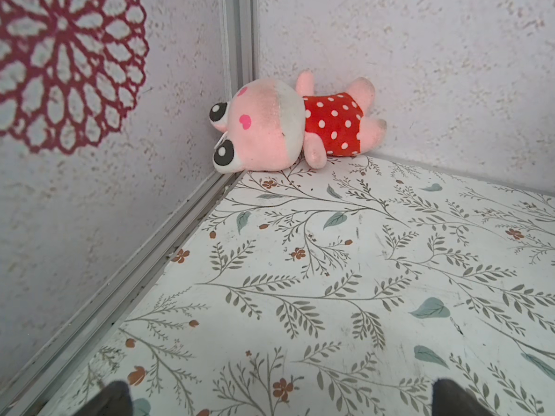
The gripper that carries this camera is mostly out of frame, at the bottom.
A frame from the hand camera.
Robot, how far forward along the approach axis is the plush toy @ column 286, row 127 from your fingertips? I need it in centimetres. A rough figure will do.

29 cm.

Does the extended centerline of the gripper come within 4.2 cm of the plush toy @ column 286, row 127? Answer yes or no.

Yes.

